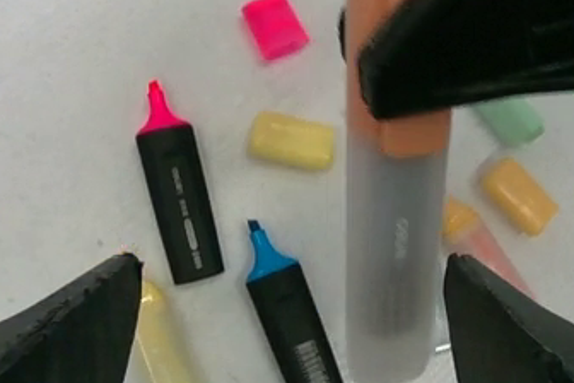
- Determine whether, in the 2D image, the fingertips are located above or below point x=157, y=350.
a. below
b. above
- b.
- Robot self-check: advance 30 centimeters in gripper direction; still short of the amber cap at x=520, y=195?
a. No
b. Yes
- a.
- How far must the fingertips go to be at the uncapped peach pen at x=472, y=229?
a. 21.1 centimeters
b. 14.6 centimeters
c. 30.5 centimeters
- a.
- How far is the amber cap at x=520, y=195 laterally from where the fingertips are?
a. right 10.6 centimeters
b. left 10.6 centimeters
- a.
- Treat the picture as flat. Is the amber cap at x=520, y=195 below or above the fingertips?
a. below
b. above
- b.
